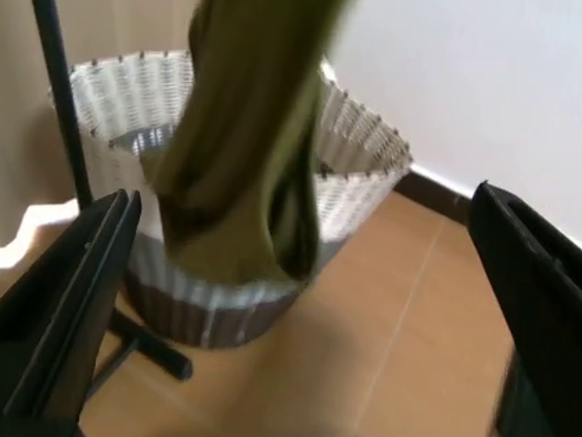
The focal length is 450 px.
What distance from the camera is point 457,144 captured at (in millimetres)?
1138

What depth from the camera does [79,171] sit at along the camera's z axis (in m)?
0.471

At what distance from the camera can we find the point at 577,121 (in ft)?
3.192

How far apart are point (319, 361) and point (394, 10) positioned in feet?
2.602

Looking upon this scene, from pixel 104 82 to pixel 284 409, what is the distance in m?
0.604

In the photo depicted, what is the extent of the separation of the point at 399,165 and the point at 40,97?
0.579m

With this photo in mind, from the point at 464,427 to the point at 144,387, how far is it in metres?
0.578

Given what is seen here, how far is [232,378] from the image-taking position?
2.642ft

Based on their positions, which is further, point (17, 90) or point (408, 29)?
point (408, 29)

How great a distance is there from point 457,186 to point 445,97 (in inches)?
9.38

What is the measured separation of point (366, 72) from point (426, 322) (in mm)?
628

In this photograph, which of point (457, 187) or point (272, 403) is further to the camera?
point (457, 187)

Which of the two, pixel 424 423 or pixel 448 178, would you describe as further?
pixel 448 178

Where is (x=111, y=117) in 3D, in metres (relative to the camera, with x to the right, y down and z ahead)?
(-0.253, -0.143, 0.623)

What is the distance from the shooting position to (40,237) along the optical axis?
2.817 ft

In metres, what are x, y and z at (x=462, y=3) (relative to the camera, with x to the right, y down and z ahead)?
(0.361, -0.454, 0.967)

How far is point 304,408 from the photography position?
79.6 cm

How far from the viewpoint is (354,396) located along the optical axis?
2.725 feet

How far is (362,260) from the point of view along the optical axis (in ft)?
3.483

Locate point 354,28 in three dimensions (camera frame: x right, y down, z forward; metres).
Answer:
(0.154, -0.467, 1.116)

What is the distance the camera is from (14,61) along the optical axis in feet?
2.109
